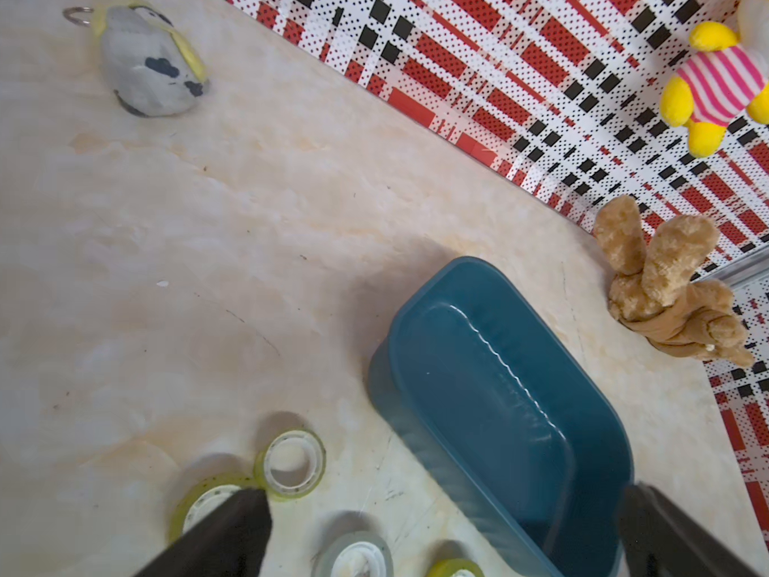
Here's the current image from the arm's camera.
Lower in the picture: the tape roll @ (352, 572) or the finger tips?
the tape roll @ (352, 572)
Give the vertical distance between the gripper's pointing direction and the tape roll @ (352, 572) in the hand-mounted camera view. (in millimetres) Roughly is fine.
down by 175 mm
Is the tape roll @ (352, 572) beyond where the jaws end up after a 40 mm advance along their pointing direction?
yes
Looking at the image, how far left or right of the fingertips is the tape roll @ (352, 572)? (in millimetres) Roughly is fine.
left by 57 mm
